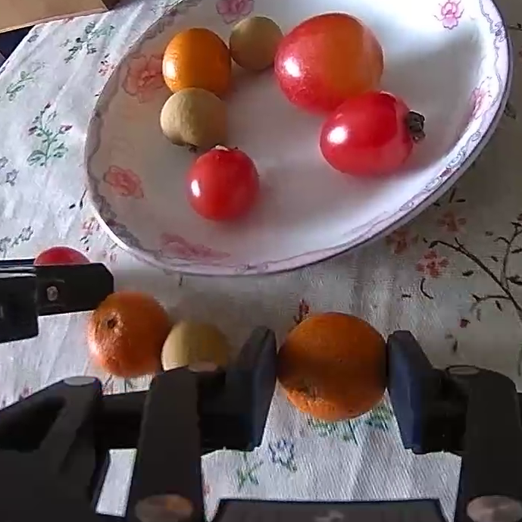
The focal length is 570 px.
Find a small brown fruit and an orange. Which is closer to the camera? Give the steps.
Small brown fruit: pixel (195, 347), depth ~ 18.4 cm
Orange: pixel (333, 366), depth ~ 12.8 cm
Comparison: 12.8 < 18.4
Closer: orange
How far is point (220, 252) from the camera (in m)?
0.205
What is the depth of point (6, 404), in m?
0.213
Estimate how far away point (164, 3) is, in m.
0.344
